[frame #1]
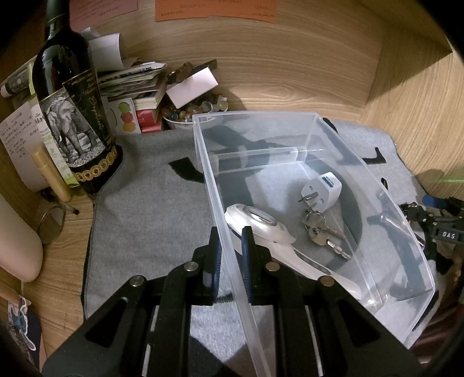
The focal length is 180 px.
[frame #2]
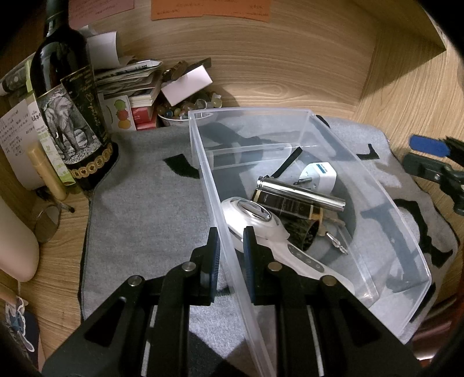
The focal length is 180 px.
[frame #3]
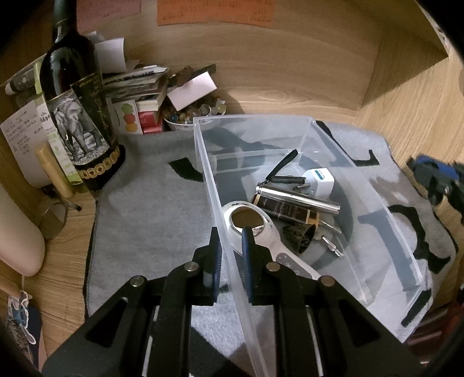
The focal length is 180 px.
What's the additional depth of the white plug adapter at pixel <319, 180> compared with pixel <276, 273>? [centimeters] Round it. about 12 cm
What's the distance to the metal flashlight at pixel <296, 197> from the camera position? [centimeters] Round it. about 19 cm
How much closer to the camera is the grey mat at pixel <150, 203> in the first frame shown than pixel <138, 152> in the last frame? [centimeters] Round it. 4 cm
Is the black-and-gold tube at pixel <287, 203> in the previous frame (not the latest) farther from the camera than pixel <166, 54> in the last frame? no
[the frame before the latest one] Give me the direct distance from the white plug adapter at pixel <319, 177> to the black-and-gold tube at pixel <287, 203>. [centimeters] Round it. about 5 cm
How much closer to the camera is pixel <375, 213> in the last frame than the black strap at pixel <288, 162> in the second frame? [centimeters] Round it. 9 cm
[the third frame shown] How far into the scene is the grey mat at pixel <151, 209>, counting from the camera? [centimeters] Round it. about 19 cm
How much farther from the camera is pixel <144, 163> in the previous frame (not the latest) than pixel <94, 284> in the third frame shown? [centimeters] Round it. 9 cm
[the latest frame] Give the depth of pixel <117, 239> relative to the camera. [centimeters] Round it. about 16 cm
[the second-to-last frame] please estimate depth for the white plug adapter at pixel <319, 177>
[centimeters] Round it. about 18 cm
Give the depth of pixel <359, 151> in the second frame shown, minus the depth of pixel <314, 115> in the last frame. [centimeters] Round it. -10 cm
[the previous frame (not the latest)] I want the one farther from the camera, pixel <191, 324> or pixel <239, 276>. pixel <191, 324>
